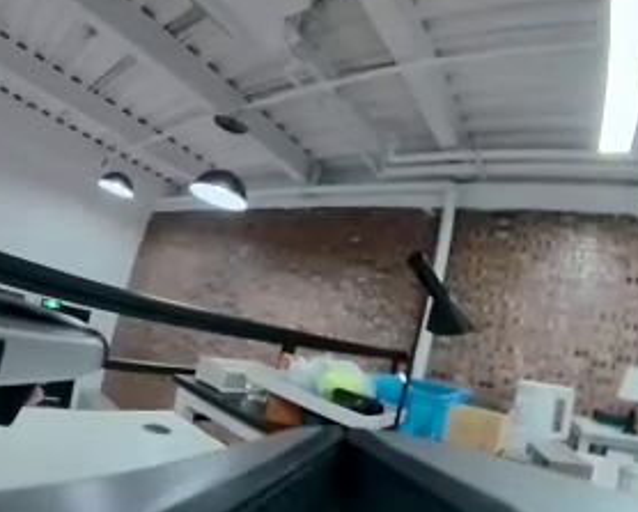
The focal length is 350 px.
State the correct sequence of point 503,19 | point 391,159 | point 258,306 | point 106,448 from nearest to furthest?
point 106,448 < point 503,19 < point 391,159 < point 258,306

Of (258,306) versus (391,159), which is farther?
(258,306)

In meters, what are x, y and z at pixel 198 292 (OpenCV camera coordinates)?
(-1.758, 0.529, 4.907)

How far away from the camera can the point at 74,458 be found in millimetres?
386

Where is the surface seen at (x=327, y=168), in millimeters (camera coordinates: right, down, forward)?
(94, -1090, 4237)

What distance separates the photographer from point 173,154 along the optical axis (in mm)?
4771

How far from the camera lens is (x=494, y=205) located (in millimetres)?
2855

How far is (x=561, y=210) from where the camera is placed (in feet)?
8.21

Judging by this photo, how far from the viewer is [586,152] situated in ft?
6.76

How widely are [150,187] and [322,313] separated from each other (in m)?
4.35

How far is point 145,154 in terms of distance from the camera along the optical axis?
16.781 ft

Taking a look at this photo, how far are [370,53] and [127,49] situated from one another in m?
1.96

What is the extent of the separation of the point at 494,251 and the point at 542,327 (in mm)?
758

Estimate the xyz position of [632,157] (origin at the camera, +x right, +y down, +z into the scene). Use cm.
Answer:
(222.1, -72.3, 186.9)

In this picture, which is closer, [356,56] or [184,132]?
[356,56]

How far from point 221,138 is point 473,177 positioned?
3057 millimetres

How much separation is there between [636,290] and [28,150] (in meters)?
7.46

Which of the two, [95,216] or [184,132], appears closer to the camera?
[184,132]

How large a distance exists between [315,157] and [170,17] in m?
2.25

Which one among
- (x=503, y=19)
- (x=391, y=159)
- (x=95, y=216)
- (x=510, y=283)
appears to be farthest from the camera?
(x=95, y=216)

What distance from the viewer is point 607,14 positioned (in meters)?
0.95

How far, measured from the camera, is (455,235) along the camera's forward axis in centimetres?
300.3

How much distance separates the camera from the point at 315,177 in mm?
4232
